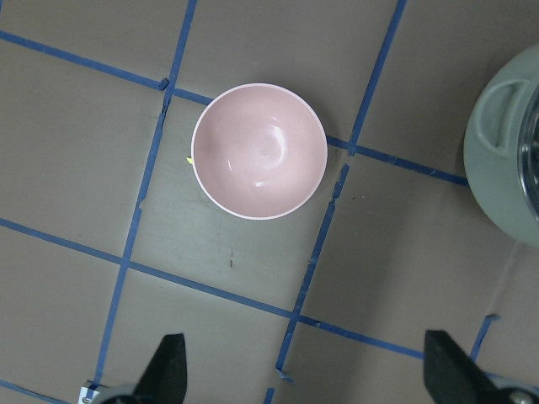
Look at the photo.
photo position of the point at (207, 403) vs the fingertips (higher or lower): lower
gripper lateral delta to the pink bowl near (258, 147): 0.029 m left
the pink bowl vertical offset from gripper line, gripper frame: 0.092 m up
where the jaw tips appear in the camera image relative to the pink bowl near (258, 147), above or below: below
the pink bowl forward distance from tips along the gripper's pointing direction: 0.350 m
